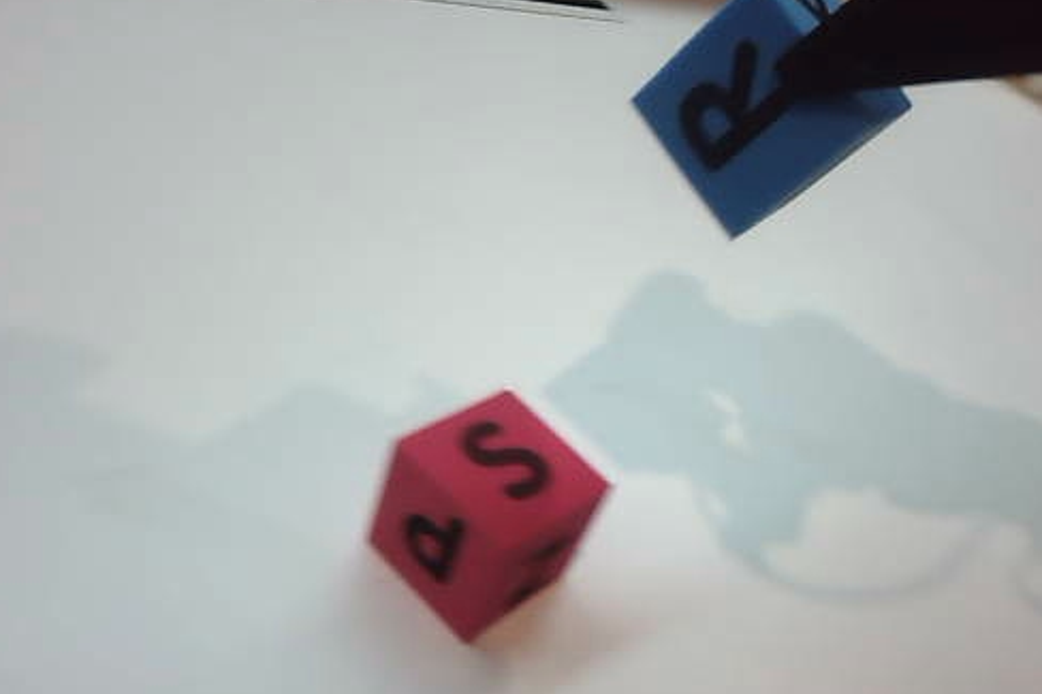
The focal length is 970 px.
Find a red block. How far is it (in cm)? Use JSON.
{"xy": [487, 511], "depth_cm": 29.7}
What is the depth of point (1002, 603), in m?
0.43
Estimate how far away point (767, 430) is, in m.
0.46
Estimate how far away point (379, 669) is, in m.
0.30
